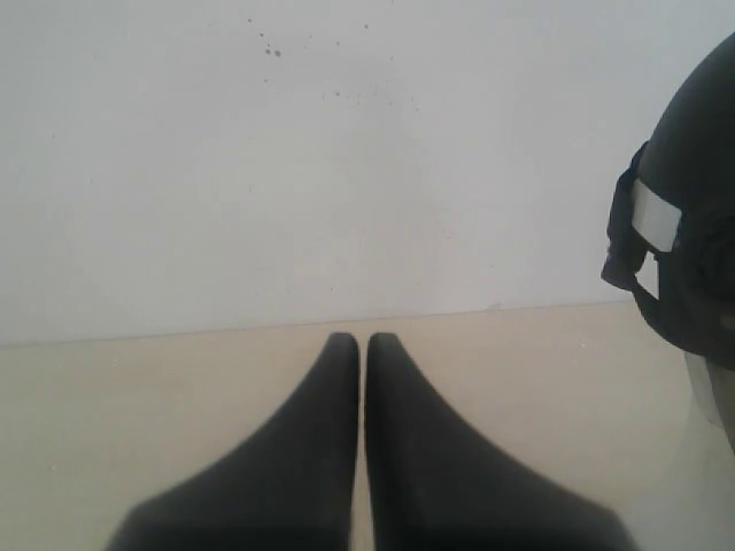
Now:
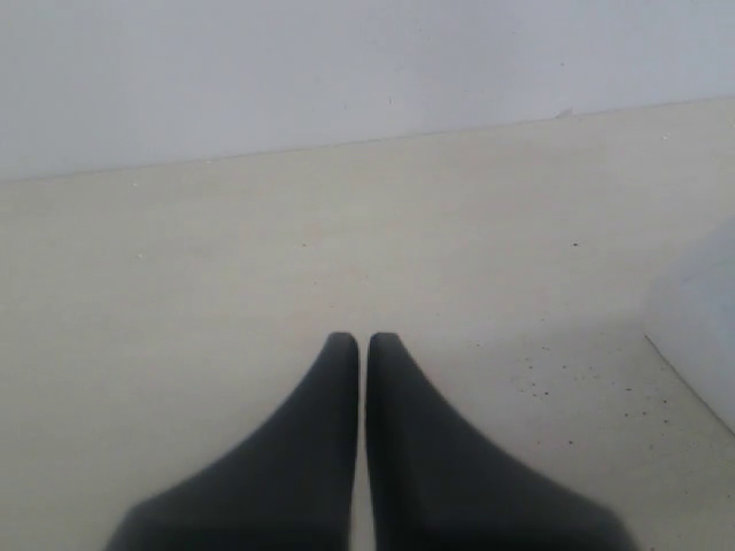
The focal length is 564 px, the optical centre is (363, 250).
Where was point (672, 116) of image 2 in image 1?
[596, 327]
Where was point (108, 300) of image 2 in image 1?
[29, 532]
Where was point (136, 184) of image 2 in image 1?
[75, 368]
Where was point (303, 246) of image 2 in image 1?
hidden
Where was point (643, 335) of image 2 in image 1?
out of view
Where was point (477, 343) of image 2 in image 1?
out of view
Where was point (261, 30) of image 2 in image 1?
[221, 229]
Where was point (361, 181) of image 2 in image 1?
hidden
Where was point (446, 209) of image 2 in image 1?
hidden
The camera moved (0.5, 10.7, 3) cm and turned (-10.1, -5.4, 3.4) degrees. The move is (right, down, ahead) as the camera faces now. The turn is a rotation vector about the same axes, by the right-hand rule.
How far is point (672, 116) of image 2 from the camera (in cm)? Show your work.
In image 1: (596, 327)
Lens distortion: small
Without the rotation = (596, 327) rotated by (10.1, 5.4, -3.4) degrees = (661, 212)
Parallax in y = 212 − 116 = 96 px
Pixels from centre = 212 − 250 = -38 px
Depth = (focal length × move down − pixels from centre × move ahead) ÷ parallax = (564 × 10.7 − (-38) × 3) ÷ 96 = (6034.8 − (-114)) ÷ 96 = 6148.8 ÷ 96 = 64.0 cm
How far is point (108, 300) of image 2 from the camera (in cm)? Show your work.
In image 1: (29, 532)
Lens distortion: small
Without the rotation = (29, 532) rotated by (10.1, 5.4, -3.4) degrees = (129, 422)
Parallax in y = 422 − 300 = 122 px
Pixels from centre = 422 − 250 = 172 px
Depth = (focal length × move down − pixels from centre × move ahead) ÷ parallax = (564 × 10.7 − 172 × 3) ÷ 122 = (6034.8 − 516) ÷ 122 = 5518.8 ÷ 122 = 45.2 cm
